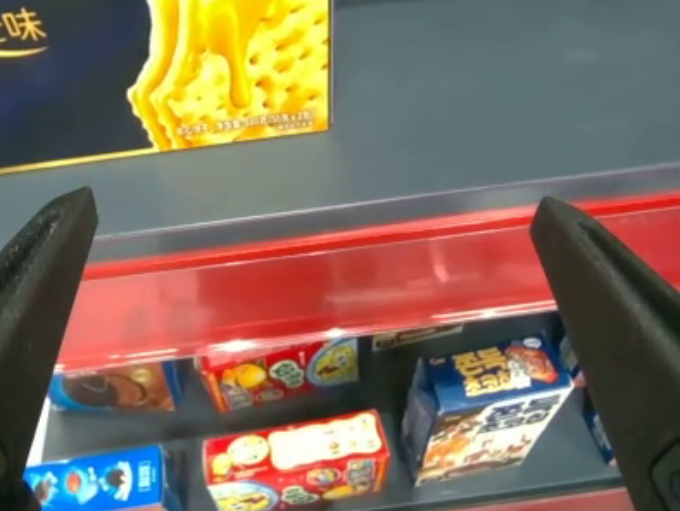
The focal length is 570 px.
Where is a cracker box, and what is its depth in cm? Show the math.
Pixel: (282, 468)
Edges: (208, 480), (386, 449)
Span in the image = sqrt((386 - 208)^2 + (480 - 449)^2) = 181 px
Real span: about 14.3 cm
Distance from the camera = focal length * real span / span in the image = 570 * 14.3 / 181 = 45.0 cm
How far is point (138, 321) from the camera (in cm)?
21.0
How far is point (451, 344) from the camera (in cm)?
47.1
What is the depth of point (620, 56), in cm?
24.2
